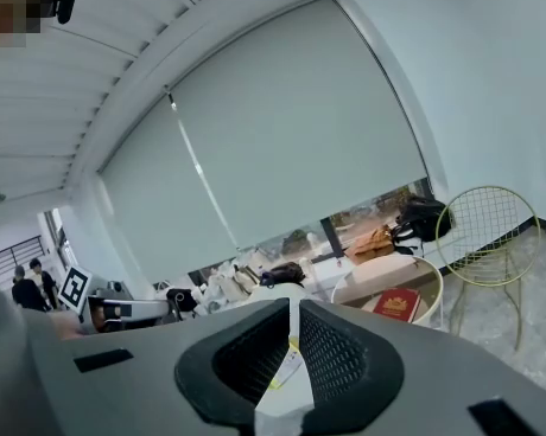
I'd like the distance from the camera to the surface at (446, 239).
0.96 meters.
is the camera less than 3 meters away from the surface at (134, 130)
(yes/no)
Yes.
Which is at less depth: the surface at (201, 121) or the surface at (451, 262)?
The surface at (451, 262).
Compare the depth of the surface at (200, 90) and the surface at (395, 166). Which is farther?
The surface at (200, 90).
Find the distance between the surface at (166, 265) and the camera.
2.04 meters.
